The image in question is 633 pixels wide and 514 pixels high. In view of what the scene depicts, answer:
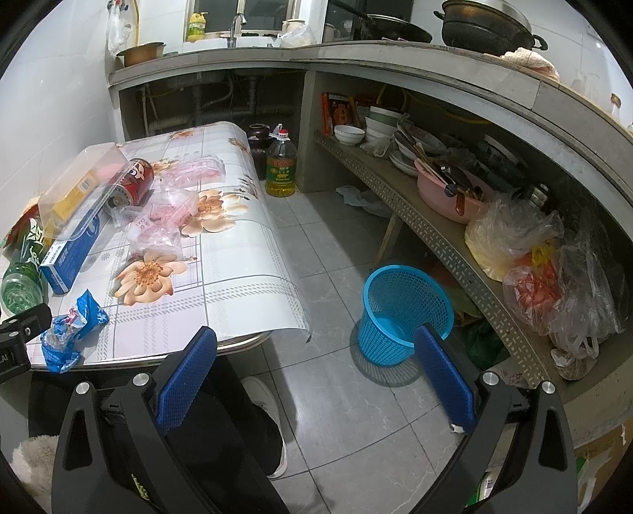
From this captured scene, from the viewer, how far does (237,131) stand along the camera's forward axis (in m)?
0.668

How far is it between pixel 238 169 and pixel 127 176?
8.24 inches

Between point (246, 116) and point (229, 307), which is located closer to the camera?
point (229, 307)

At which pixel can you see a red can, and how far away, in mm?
(133,186), 264 mm

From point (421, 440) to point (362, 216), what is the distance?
1.020m

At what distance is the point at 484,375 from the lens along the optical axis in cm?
6.3

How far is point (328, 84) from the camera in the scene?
2.949ft

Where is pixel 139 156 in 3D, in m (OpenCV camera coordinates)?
(-0.451, -0.271, 0.464)

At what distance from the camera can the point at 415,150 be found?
0.620 meters

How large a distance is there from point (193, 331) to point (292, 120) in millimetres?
1661

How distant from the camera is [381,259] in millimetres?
844

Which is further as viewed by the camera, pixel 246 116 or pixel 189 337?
pixel 246 116

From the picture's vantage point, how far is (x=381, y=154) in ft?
2.678

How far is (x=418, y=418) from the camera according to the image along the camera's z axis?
0.543 metres

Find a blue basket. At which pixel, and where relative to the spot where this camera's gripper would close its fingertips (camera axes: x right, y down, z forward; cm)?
[400, 312], offset (28.1, 13.4, 62.6)

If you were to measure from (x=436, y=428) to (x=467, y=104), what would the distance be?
80.9 cm

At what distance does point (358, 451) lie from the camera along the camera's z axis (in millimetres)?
476

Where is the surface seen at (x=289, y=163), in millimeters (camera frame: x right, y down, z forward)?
(-128, -490, 1140)

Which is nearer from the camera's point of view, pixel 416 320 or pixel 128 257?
pixel 128 257
